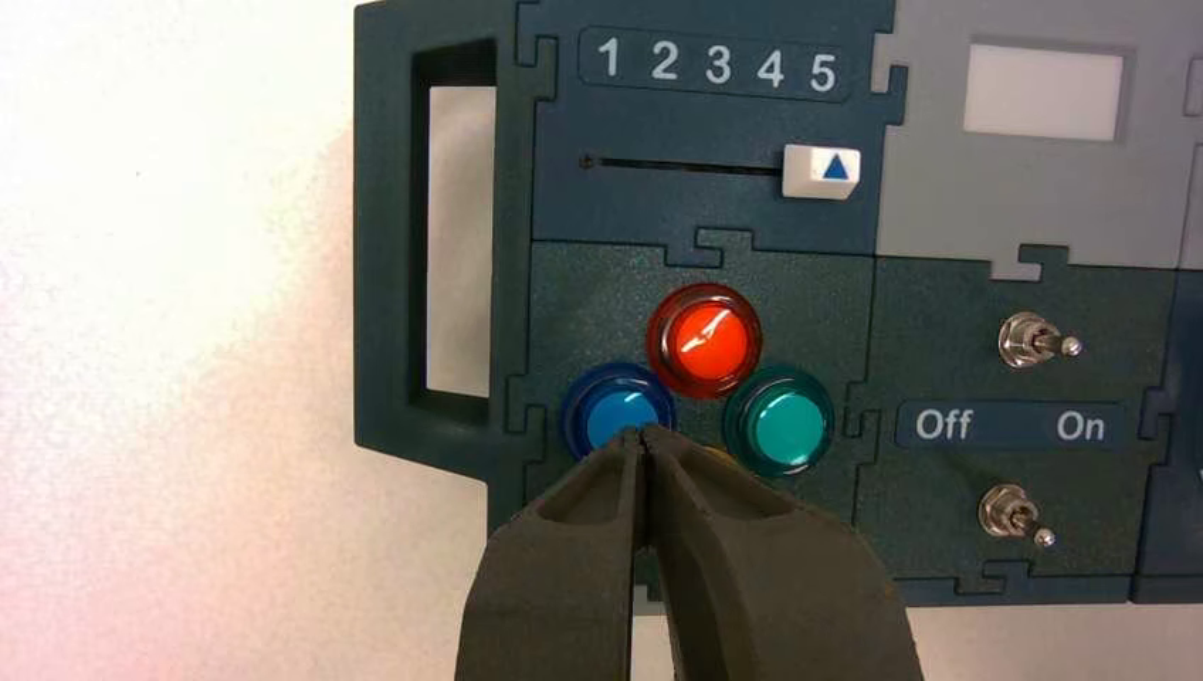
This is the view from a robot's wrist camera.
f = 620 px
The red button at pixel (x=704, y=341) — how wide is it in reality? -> I'd estimate 3.3 centimeters.
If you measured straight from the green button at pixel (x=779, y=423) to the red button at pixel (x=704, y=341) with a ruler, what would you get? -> Approximately 3.2 centimeters.
